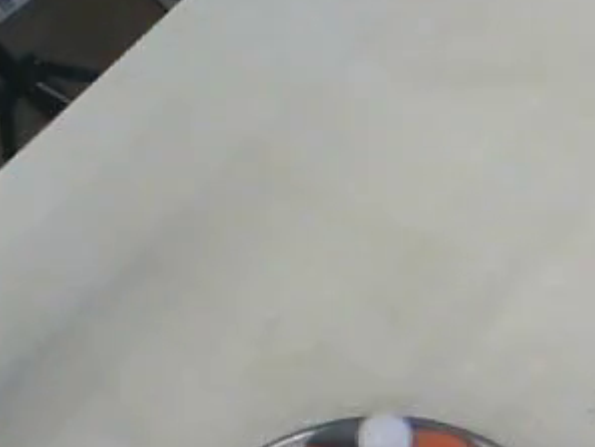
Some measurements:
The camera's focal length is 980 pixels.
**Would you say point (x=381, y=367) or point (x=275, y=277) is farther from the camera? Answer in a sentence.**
Seen from the camera, of point (x=381, y=367) and point (x=275, y=277) the further one is point (x=275, y=277).

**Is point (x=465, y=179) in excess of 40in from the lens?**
Nope

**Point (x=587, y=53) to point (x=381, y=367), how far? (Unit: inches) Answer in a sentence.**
A straight line from point (x=587, y=53) to point (x=381, y=367) would be 8in long.

